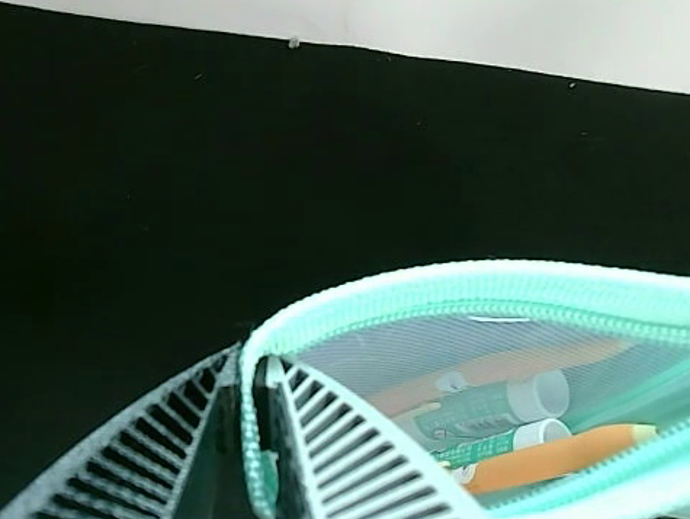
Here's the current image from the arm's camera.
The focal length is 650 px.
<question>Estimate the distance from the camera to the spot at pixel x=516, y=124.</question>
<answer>Approx. 35.6 cm.</answer>
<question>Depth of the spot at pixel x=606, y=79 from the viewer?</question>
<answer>Approx. 36.6 cm.</answer>
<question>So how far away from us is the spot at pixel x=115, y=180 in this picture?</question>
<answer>Approx. 33.6 cm.</answer>
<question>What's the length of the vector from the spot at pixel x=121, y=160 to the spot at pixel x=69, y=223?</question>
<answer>Approx. 4.2 cm.</answer>
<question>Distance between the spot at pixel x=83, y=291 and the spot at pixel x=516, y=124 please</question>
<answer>Approx. 24.0 cm.</answer>
